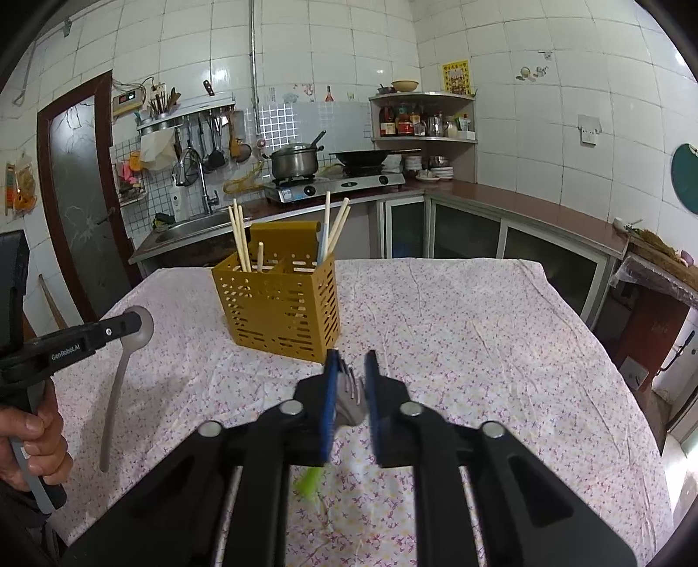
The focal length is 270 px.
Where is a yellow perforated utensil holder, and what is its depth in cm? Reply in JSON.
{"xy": [284, 309], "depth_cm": 32.0}
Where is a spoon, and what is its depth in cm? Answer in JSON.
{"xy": [134, 341], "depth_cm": 18.9}
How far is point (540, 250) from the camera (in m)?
0.923
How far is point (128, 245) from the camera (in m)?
1.238
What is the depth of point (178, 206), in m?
1.264
